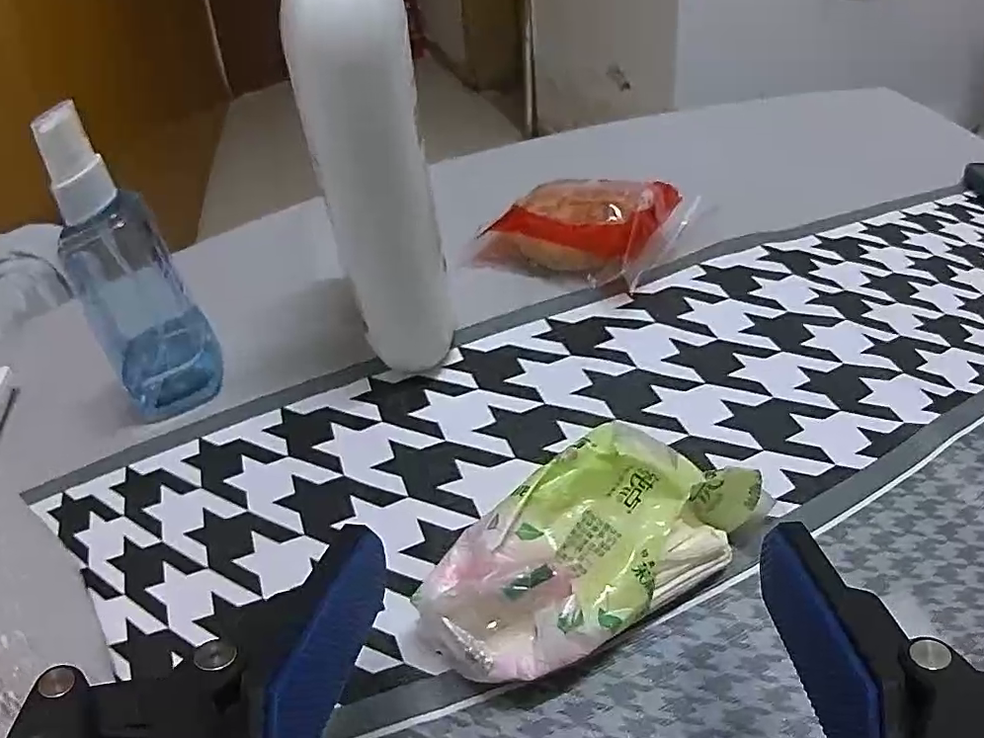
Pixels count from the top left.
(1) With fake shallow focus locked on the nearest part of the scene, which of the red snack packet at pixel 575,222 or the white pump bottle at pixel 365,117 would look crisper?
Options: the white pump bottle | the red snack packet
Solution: the white pump bottle
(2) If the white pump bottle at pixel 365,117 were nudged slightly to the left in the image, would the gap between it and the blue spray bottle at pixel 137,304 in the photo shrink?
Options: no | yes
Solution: yes
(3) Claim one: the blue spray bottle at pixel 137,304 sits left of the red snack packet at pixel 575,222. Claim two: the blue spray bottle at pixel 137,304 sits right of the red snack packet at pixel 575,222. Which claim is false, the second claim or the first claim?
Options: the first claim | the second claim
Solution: the second claim
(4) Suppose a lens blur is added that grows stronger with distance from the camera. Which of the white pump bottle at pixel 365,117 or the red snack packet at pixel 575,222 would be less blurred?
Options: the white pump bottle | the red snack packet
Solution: the white pump bottle
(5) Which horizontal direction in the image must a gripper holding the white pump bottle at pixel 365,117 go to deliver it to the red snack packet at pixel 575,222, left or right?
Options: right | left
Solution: right
